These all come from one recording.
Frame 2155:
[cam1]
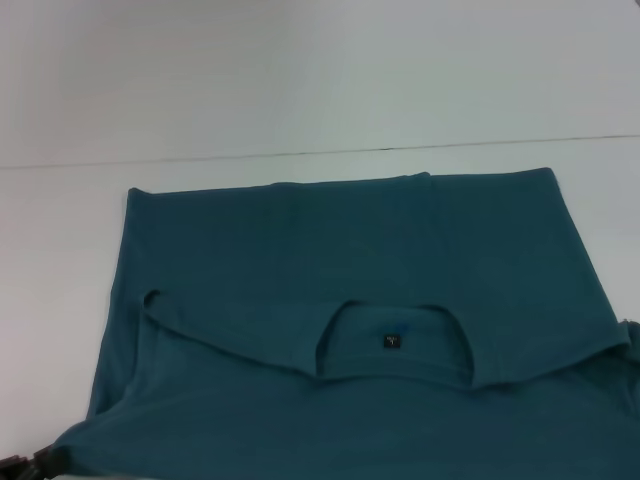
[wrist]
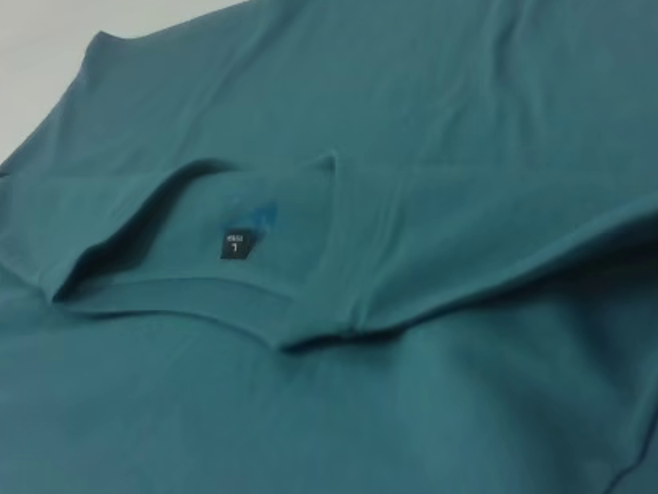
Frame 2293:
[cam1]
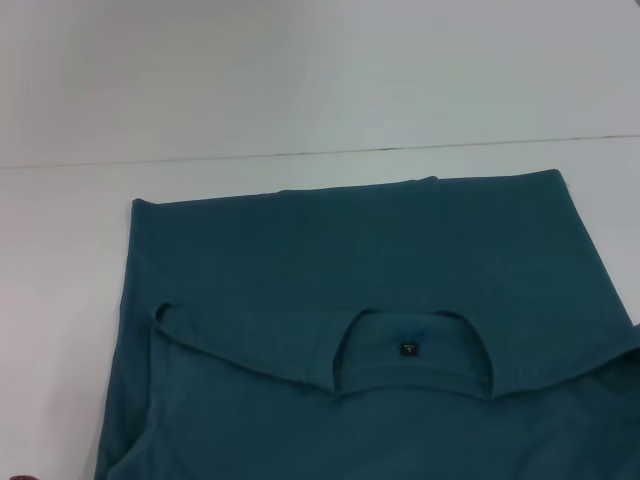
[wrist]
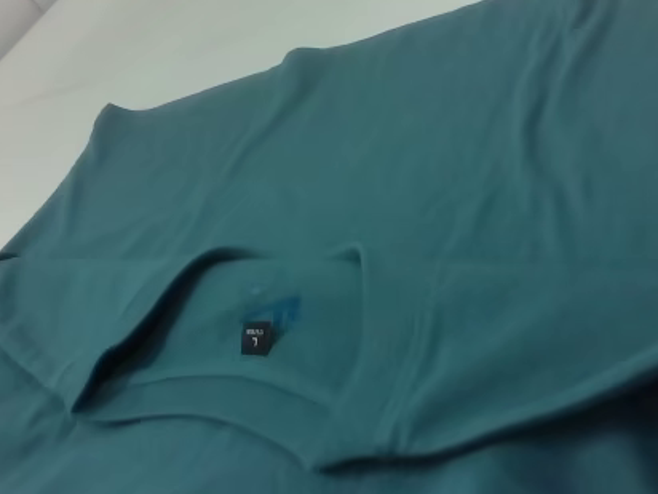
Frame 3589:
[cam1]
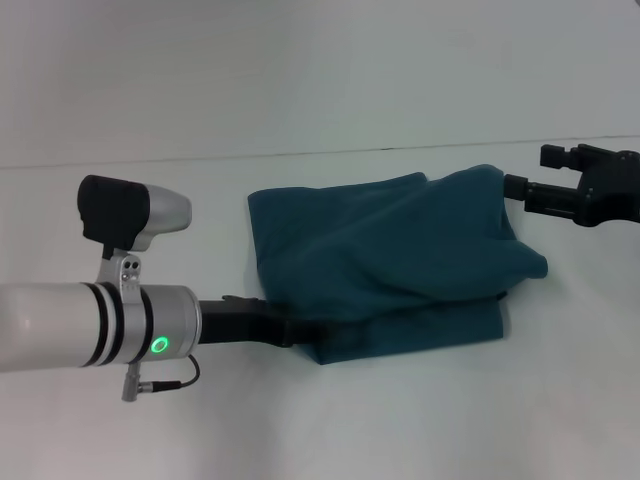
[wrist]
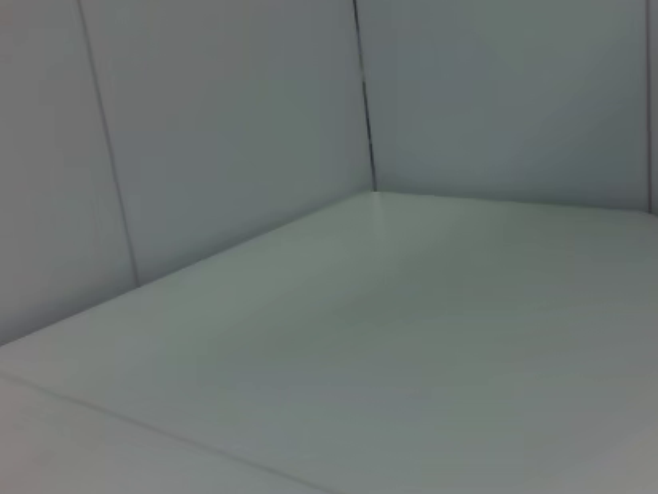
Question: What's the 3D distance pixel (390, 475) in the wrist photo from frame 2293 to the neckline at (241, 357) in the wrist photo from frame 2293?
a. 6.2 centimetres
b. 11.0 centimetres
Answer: b.

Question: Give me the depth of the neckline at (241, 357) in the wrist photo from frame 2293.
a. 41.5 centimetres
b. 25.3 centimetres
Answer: a.

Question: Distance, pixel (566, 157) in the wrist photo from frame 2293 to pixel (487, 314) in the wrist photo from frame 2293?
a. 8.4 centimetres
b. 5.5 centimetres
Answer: a.

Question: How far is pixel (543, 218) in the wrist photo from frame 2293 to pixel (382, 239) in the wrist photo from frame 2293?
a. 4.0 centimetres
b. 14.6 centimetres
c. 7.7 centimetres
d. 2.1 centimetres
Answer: c.

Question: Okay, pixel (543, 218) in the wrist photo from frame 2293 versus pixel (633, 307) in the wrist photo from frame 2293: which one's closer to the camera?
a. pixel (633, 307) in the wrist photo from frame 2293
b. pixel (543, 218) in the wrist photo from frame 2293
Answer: a.

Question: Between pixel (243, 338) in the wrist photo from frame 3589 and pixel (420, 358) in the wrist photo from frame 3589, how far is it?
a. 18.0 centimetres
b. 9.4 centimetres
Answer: a.

